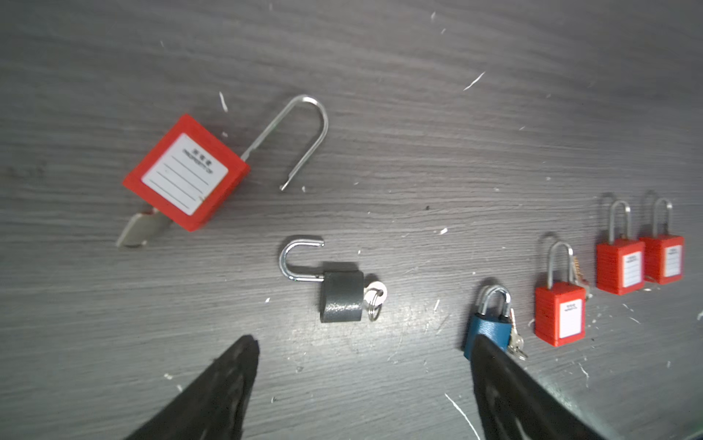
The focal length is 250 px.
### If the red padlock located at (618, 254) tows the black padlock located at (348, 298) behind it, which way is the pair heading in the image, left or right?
right

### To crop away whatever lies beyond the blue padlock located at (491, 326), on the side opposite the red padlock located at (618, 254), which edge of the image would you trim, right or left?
left

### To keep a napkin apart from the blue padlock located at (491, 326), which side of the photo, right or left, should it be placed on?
left

